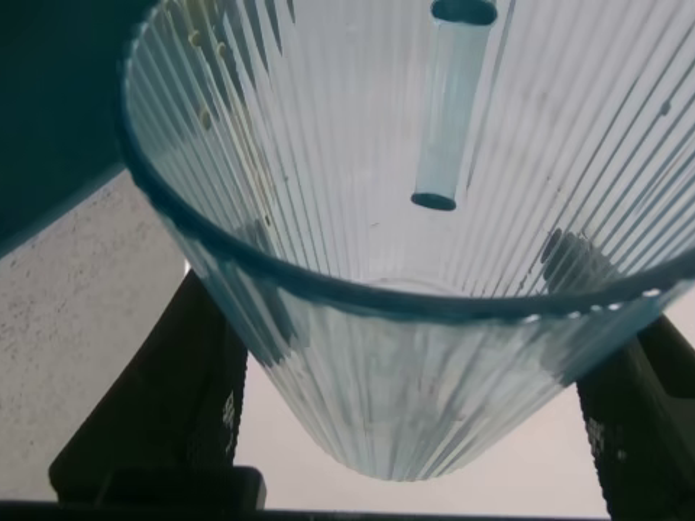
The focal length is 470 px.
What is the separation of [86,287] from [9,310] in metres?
0.07

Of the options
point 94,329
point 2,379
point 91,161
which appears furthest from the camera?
point 94,329

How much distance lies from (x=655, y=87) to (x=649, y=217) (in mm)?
28

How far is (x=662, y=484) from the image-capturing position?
7.2 centimetres

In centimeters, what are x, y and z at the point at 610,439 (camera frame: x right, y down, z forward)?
(5.1, 3.5, 8.8)

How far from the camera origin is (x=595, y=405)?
9.4 centimetres

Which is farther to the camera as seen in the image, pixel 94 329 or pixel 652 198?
pixel 94 329

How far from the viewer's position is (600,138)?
11.0cm

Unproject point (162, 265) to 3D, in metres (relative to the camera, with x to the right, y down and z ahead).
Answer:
(-0.175, 0.005, 0.454)

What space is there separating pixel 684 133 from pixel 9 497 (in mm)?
512

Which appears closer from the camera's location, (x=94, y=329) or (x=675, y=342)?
(x=675, y=342)

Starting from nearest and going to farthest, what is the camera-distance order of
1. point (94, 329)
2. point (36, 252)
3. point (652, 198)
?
point (652, 198), point (36, 252), point (94, 329)

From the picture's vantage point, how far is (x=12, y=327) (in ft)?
0.95

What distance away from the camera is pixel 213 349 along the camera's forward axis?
3.37 inches

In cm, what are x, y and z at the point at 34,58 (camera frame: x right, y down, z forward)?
(-10.3, -6.6, 15.8)

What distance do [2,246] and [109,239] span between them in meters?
0.23

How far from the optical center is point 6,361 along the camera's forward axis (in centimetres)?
29.9

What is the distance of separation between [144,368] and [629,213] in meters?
0.10

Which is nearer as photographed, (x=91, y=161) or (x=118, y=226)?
(x=91, y=161)

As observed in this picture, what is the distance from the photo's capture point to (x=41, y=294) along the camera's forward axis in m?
0.30

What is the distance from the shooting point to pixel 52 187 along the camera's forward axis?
0.14m

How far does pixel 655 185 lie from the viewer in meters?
0.10

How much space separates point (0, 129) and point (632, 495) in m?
0.18
